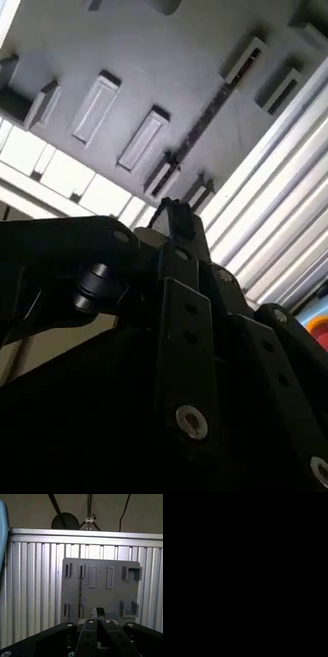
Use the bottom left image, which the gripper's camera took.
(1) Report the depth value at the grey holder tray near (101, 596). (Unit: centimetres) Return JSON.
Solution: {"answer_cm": 35.9}
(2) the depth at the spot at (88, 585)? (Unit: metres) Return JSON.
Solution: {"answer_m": 0.351}
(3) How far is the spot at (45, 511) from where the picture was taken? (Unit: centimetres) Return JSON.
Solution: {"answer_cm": 114.4}
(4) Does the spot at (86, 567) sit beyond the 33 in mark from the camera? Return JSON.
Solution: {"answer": false}
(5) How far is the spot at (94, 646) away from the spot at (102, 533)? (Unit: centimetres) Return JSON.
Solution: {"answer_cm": 32.0}
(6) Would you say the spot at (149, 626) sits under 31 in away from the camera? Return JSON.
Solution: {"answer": true}
